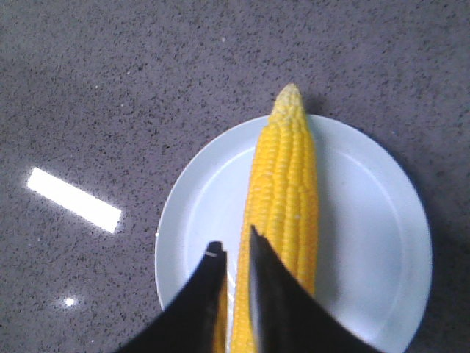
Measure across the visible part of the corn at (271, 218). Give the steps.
Physical size ≈ 4.4 cm
Edge pixels: (245, 216), (317, 223)
Size in pixels = sqrt((317 - 245)^2 + (223 - 216)^2) = 72 px
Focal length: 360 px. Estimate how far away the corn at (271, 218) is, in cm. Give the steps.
Depth = focal length * physical size / size in pixels = 360 * 4.4 / 72 = 22.0 cm
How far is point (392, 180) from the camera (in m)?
0.22
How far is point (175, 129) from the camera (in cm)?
31.9
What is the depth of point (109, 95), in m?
0.36
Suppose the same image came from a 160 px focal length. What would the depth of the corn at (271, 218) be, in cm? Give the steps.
Depth = focal length * physical size / size in pixels = 160 * 4.4 / 72 = 9.8 cm
